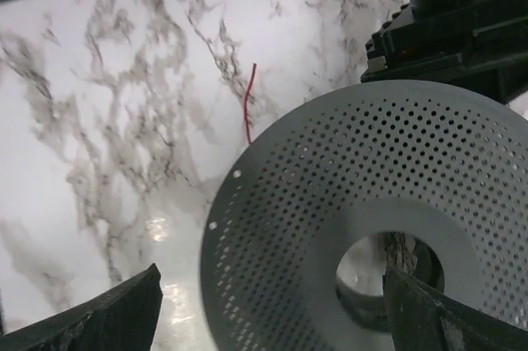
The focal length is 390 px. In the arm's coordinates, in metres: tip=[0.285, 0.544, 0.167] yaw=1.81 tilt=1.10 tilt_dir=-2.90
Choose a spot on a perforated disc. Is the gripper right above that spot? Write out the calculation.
Perforated disc: at (431, 162)
Going straight down, the gripper lands at: (275, 286)
Gap right in the image ≈ 0.069 m
Gap up in the image ≈ 0.050 m
Image right, in the arm's axes = (cos(yaw), sin(yaw)) = (cos(1.81), sin(1.81)) = (-0.237, 0.972)
Image up, in the arm's axes = (-sin(yaw), cos(yaw)) = (-0.972, -0.237)
Move = gap right * image right + gap up * image up = 0.069 * (-0.237, 0.972) + 0.050 * (-0.972, -0.237) = (-0.065, 0.055) m
Target = tip + move = (0.285, 0.544) + (-0.065, 0.055) = (0.220, 0.599) m
Length of the move = sqrt((-0.065)^2 + 0.055^2) = 0.085 m
Lined up (within 0.02 m)? 0.085 >= 0.02, so no
